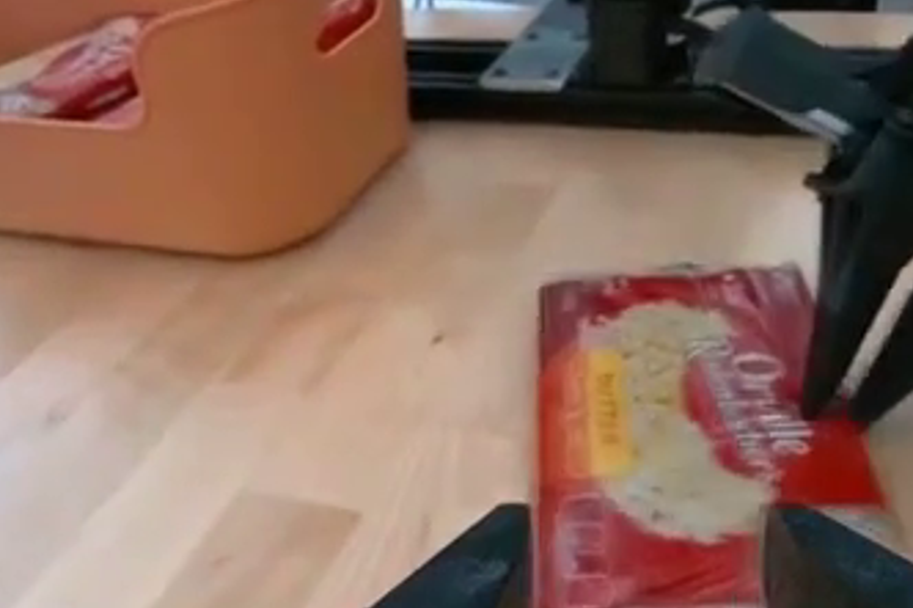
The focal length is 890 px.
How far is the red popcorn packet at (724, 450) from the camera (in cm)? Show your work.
Real span ≈ 10.2 cm
Opposite edges: (539, 465), (862, 439)
Span in the image = √((862 − 539)² + (465 − 439)²) = 324 px
Distance = focal length × real span / span in the image = 890 × 10.2 / 324 = 28.0 cm
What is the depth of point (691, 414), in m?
0.293
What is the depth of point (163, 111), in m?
0.358
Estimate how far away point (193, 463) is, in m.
0.323
